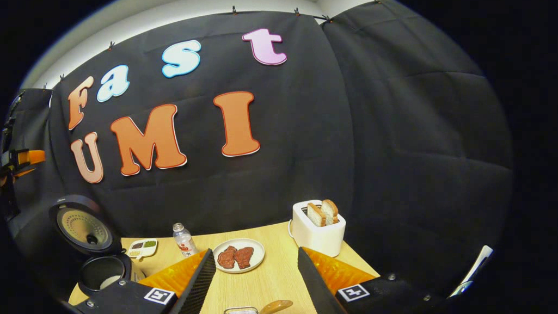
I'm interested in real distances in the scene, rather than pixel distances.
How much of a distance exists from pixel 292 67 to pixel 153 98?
64.8 cm

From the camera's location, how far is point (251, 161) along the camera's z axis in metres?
0.740

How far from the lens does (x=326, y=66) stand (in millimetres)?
763

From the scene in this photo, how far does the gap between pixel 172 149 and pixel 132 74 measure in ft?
1.679

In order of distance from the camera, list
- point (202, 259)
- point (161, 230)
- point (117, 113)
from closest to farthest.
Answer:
1. point (202, 259)
2. point (117, 113)
3. point (161, 230)

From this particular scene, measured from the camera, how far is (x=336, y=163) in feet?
2.785

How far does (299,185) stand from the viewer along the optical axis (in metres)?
0.818

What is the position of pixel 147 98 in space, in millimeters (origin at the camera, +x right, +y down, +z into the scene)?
(-560, -317, 567)

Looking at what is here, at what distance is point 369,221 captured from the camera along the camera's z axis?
73.6cm

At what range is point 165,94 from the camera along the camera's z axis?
592 millimetres

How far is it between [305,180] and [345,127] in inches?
14.44

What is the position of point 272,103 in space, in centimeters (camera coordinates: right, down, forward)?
(-2.2, -26.5, 72.5)

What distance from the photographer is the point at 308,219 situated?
0.487 metres

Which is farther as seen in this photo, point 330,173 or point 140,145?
point 330,173

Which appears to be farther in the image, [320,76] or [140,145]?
[320,76]

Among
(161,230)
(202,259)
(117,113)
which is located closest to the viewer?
(202,259)

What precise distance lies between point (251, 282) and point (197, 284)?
45.7 centimetres

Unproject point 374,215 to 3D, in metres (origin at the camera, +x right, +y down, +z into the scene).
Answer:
(0.476, 0.302, 0.712)

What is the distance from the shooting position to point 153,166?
62.3cm

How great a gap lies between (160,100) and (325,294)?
833mm

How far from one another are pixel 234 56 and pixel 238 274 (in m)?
0.972

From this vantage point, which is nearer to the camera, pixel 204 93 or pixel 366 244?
pixel 204 93

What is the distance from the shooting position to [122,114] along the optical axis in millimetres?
536
